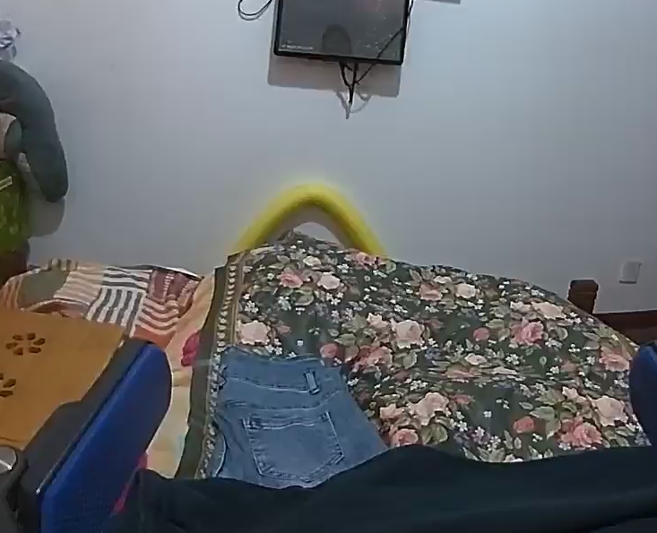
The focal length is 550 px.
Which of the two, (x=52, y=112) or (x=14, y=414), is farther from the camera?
(x=52, y=112)

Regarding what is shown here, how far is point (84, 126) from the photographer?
64.76 inches

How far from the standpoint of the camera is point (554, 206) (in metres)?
1.858

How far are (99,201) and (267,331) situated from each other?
1119 mm

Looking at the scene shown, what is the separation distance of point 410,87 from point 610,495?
144.0cm

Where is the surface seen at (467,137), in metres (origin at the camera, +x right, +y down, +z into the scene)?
(0.455, -0.422, 1.741)

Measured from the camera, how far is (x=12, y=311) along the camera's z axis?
0.925 metres

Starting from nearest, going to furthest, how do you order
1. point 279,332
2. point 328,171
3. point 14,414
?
point 14,414 → point 279,332 → point 328,171

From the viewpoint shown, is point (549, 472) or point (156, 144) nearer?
point (549, 472)

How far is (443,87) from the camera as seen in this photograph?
65.84 inches

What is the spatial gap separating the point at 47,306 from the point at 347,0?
3.819ft

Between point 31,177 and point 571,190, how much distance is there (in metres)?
1.875

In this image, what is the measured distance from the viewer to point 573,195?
6.064 ft

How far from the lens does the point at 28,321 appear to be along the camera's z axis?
0.907m

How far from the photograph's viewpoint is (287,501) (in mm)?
514

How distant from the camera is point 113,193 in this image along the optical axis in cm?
173.6

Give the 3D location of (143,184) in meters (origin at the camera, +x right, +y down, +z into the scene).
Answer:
(-0.611, -0.252, 1.734)

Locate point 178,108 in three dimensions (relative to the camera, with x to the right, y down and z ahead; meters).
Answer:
(-0.481, -0.482, 1.649)

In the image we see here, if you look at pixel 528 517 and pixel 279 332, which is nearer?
pixel 528 517

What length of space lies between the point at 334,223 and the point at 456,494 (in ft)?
4.413

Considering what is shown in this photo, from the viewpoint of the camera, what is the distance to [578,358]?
0.797m

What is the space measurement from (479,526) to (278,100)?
4.774 ft

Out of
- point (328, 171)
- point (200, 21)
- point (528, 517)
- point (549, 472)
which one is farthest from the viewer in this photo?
point (328, 171)
